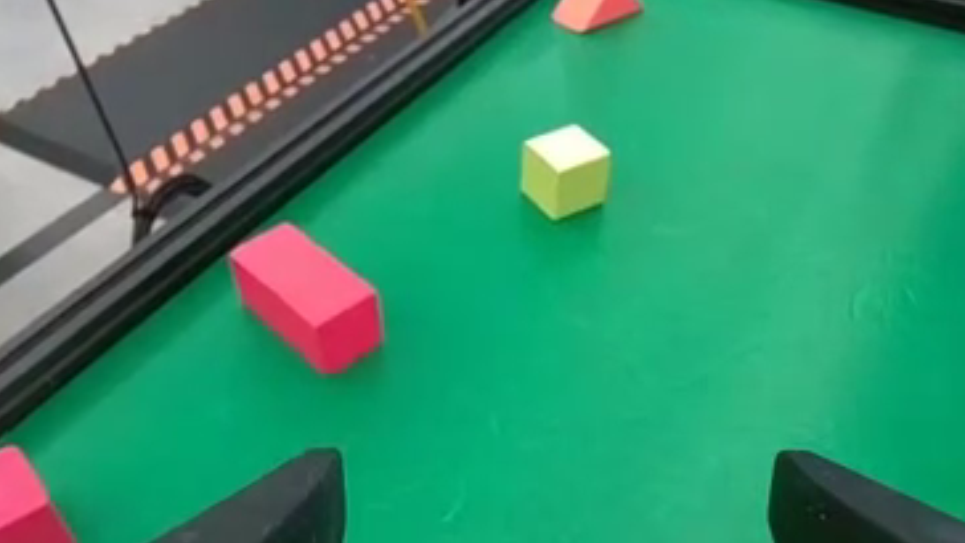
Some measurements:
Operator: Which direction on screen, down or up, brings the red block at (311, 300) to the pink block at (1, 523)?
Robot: Down.
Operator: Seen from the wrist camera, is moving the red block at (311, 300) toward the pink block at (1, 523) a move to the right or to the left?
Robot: Left.
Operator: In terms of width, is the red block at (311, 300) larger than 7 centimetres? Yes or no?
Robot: No.
